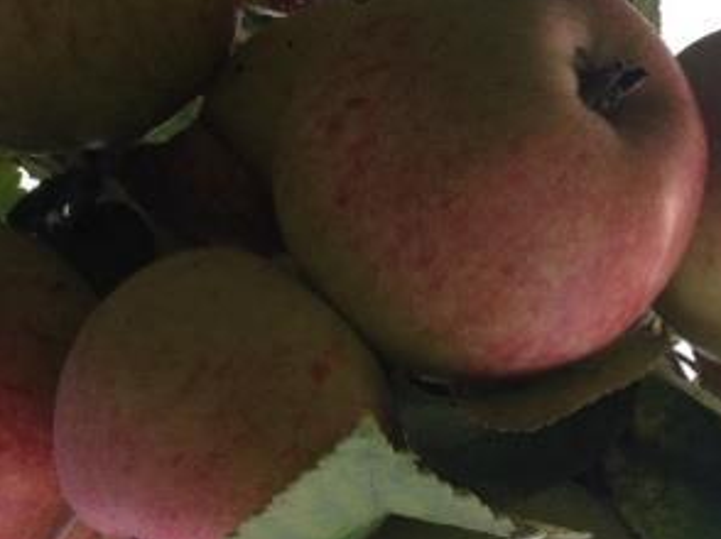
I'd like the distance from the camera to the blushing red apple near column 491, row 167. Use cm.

Around 38 centimetres.

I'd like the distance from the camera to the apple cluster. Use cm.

Around 39 centimetres.

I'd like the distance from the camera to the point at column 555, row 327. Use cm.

Around 39 centimetres.

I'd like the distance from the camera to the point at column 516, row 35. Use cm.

Around 39 centimetres.

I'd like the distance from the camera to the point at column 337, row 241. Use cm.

Around 39 centimetres.

